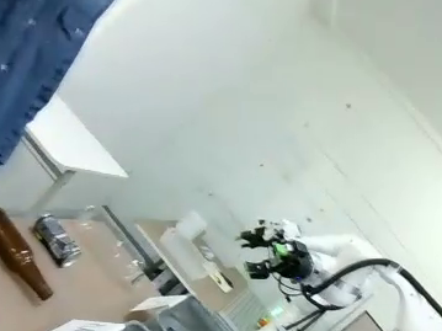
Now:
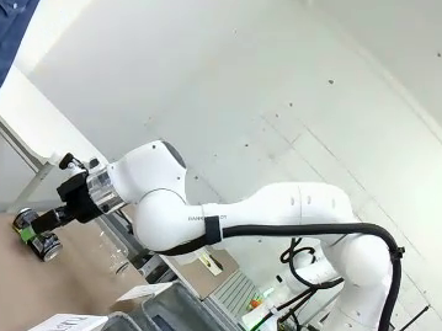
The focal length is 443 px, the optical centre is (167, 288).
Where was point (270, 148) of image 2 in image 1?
[285, 168]
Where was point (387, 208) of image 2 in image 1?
[398, 233]
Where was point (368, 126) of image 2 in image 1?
[383, 150]
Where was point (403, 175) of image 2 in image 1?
[415, 201]
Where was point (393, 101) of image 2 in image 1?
[409, 127]
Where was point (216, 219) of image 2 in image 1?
moved
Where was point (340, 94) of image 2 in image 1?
[357, 117]
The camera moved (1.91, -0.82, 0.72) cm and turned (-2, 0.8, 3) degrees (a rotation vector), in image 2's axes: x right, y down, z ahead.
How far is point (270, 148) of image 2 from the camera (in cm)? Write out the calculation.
Same point in image 1: (285, 168)
Lens distortion: too large to triangulate
Depth ≈ 275.7 cm
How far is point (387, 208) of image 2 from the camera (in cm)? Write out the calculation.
Same point in image 1: (398, 233)
Lens distortion: too large to triangulate
Depth ≈ 262.9 cm
